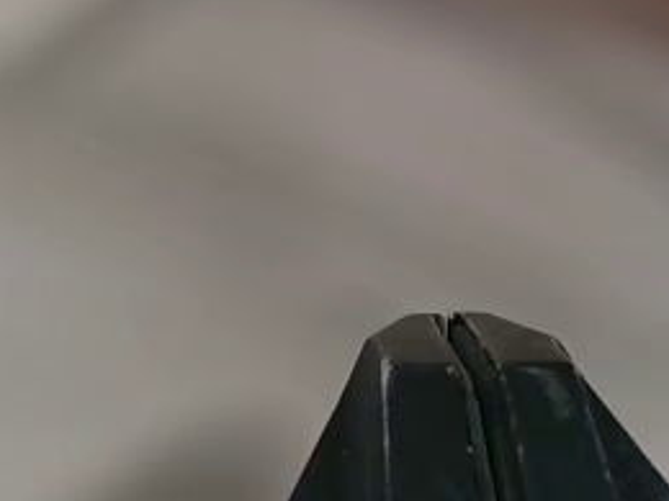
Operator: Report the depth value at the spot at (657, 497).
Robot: ~2.6 inches.
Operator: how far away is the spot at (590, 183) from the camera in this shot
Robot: ~5.8 inches.
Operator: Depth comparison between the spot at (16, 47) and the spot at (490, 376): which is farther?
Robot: The spot at (16, 47).
